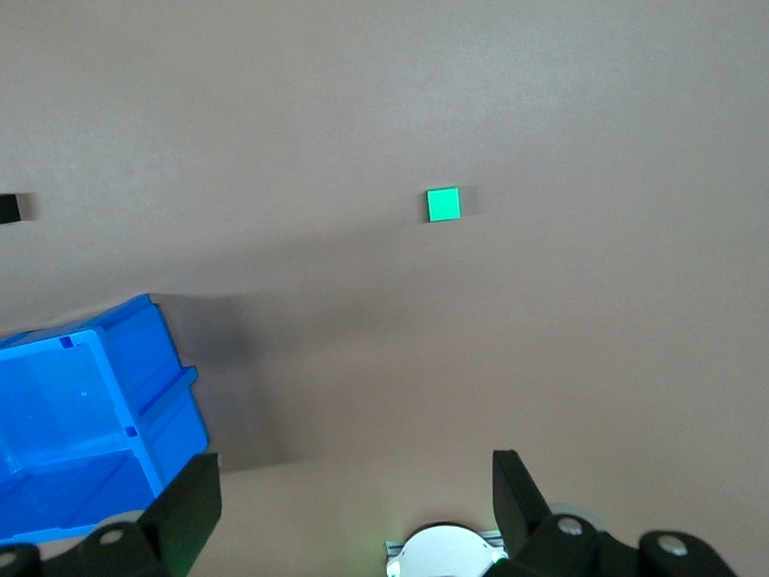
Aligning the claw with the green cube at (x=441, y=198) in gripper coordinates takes 7.7 cm to the right and 12.1 cm up.
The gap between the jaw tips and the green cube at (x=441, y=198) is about 41.7 cm.
